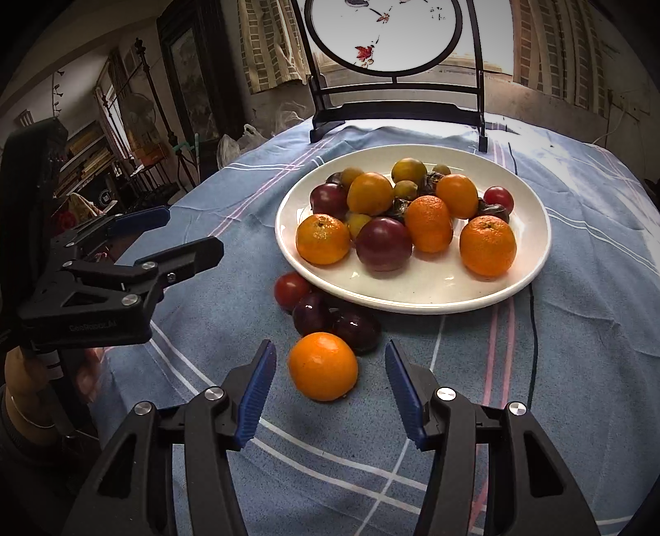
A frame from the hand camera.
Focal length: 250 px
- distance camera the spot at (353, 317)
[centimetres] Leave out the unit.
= 15.0
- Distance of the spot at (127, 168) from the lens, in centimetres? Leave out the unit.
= 246.2
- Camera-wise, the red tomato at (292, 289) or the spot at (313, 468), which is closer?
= spot at (313, 468)
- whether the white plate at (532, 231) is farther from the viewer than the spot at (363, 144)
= no
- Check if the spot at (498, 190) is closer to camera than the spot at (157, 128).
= yes
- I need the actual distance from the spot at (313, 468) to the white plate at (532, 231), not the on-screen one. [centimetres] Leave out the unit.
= 24.3
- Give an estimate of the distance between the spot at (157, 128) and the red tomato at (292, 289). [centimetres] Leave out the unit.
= 246.8
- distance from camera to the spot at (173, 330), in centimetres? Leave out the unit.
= 20.1
